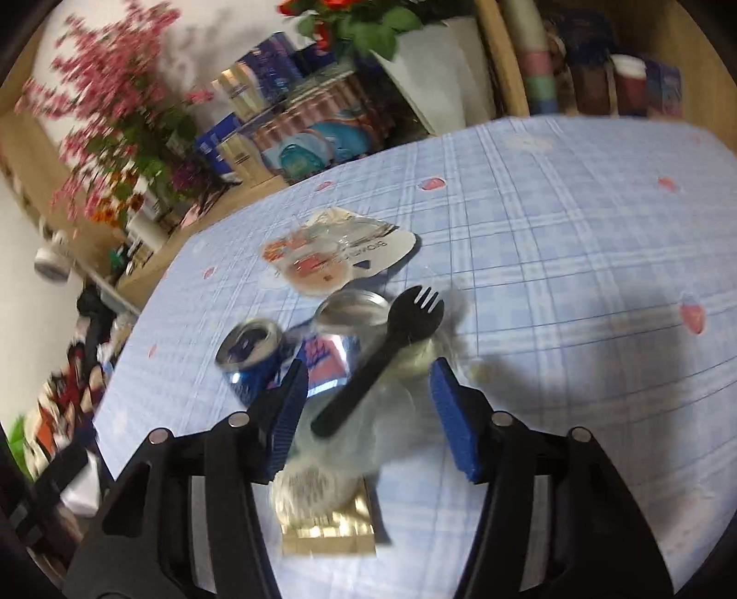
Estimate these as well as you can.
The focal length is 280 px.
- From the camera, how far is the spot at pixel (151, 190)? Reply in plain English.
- The camera sees the spot at pixel (151, 190) at a depth of 31.9 inches.
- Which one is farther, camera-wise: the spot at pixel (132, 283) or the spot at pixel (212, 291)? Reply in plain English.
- Between the spot at pixel (132, 283) and the spot at pixel (212, 291), the greater distance from the camera belongs to the spot at pixel (132, 283).
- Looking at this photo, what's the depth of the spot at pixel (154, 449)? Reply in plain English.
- The spot at pixel (154, 449) sits 2.1 inches from the camera.
